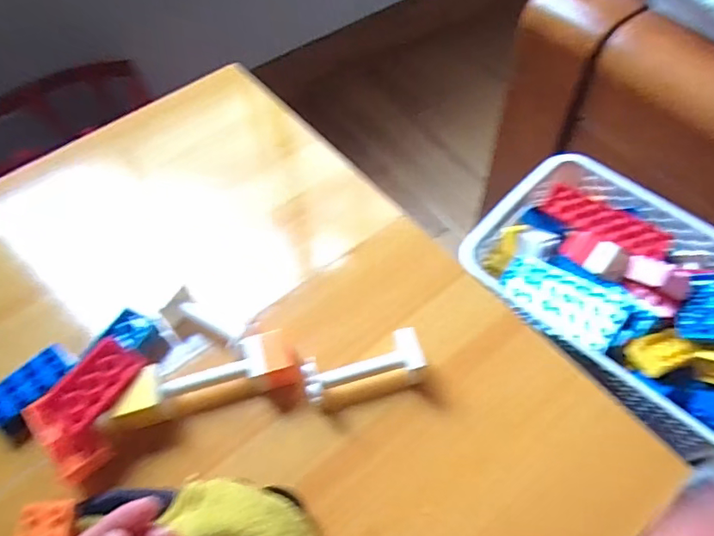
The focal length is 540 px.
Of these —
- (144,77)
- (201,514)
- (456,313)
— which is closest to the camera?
(201,514)

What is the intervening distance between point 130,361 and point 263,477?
0.126 metres

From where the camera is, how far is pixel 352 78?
4.032 feet

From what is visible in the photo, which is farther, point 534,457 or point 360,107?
point 360,107

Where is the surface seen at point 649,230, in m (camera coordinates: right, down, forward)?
(0.297, -0.038, 0.545)

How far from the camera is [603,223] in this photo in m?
0.561

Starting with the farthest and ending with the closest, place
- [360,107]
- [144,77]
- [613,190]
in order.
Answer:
[360,107] > [144,77] > [613,190]

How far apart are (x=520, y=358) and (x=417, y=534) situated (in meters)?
0.147

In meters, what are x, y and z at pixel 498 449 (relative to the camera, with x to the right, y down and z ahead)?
(0.099, 0.126, 0.374)

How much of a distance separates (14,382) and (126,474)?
108 mm

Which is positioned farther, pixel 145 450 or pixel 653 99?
pixel 653 99

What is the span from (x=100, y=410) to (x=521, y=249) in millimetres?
432

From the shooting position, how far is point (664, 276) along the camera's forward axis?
49.8 centimetres

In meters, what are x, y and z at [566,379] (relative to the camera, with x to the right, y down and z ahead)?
(0.154, 0.082, 0.394)

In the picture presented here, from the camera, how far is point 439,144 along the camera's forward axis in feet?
4.261

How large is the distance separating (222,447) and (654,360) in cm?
38.0

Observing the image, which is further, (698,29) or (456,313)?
(698,29)

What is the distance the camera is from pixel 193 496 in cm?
33.5

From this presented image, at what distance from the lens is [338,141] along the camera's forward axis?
1229 mm

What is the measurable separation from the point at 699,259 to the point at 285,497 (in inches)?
19.14

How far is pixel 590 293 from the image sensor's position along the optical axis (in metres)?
0.527

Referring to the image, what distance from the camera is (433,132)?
1295 mm

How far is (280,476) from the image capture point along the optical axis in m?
0.370
